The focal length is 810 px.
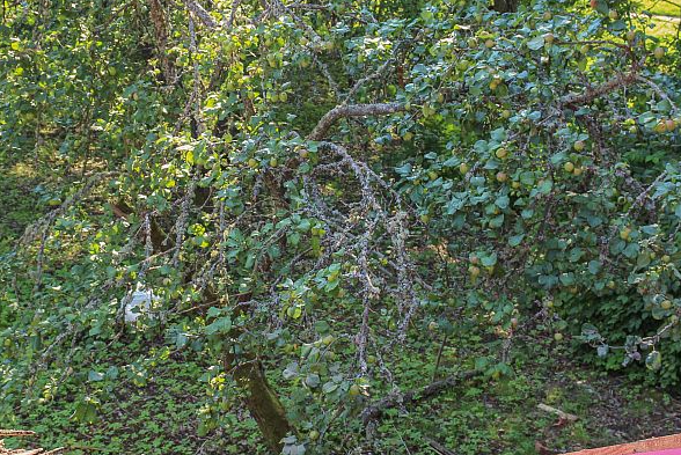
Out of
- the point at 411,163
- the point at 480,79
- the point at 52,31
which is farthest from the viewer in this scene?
the point at 52,31

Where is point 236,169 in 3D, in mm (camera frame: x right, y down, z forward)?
(-471, -263, 3633)

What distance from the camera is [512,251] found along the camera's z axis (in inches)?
143

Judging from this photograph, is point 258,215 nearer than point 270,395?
Yes

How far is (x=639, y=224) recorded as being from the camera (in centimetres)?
455

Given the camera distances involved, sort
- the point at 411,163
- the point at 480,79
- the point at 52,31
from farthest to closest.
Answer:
the point at 52,31, the point at 411,163, the point at 480,79

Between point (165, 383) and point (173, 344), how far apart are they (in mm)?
3791

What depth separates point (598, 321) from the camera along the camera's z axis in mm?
7511

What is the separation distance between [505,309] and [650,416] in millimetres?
4186

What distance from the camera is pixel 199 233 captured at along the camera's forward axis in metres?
3.73

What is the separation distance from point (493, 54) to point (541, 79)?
0.73 feet

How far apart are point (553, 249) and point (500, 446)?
3.34m

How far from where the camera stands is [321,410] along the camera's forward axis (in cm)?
377

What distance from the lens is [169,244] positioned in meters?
4.70

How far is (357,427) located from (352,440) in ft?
1.21

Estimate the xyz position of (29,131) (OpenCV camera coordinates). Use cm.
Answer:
(-215, -66, 540)

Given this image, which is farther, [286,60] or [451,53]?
[286,60]

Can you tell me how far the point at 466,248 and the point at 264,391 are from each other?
1.94 meters

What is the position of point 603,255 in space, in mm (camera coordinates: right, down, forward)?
(1035, 104, 3348)

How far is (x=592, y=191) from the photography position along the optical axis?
3421 millimetres

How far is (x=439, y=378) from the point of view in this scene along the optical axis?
6980 mm

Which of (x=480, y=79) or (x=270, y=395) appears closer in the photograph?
(x=480, y=79)

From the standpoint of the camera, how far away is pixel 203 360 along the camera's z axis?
7.20 m
